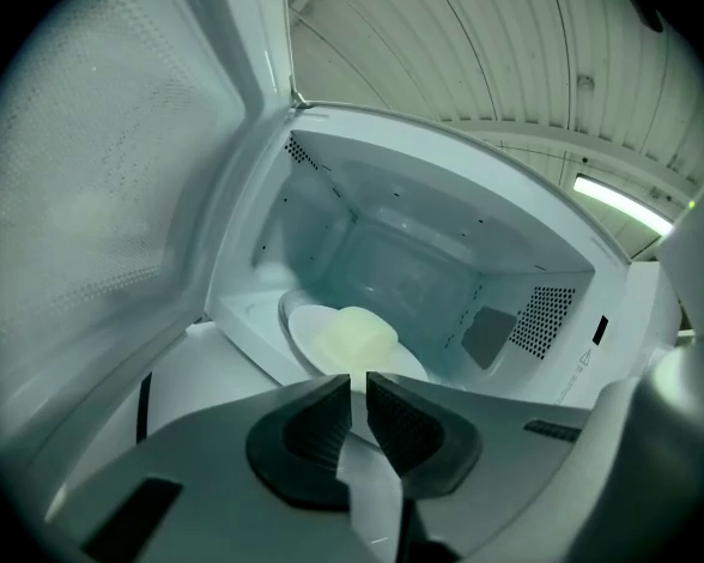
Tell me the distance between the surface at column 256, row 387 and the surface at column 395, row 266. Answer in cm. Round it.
30
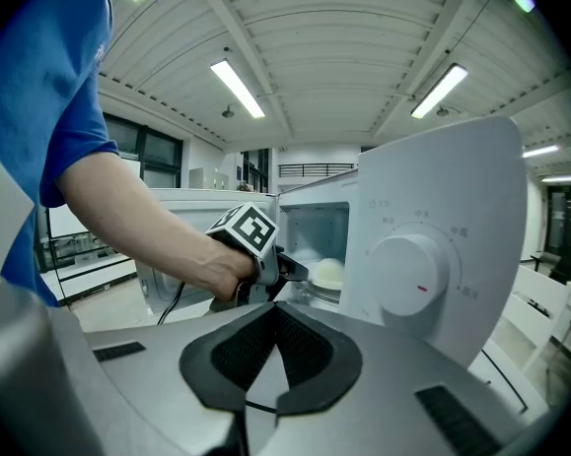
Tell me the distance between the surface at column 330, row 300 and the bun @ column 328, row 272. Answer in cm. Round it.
7
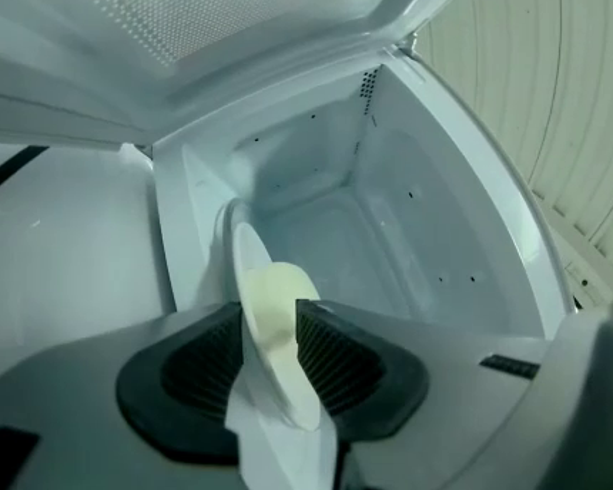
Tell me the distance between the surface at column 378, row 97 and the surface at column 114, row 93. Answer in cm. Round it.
20
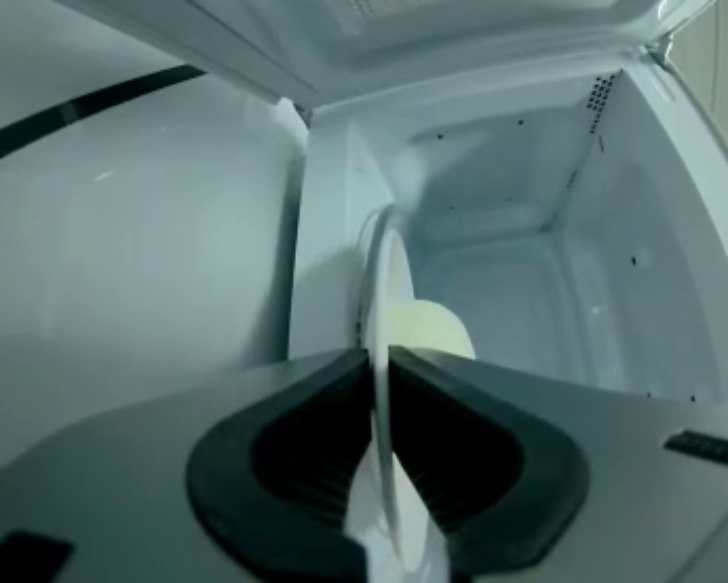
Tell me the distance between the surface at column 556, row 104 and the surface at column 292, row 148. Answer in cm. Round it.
18
